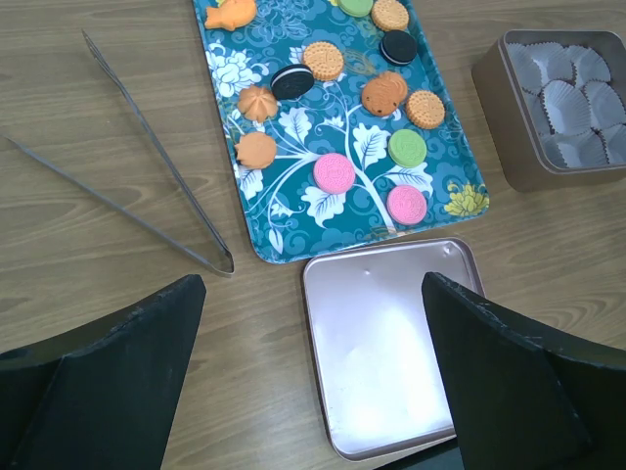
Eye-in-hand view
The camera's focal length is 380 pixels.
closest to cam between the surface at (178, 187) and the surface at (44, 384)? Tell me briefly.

the surface at (44, 384)

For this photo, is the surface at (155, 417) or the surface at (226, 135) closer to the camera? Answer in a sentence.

The surface at (155, 417) is closest.

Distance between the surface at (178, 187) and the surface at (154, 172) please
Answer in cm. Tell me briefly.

roughly 2.7 centimetres

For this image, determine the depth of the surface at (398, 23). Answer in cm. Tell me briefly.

Somewhere near 46.5 centimetres.

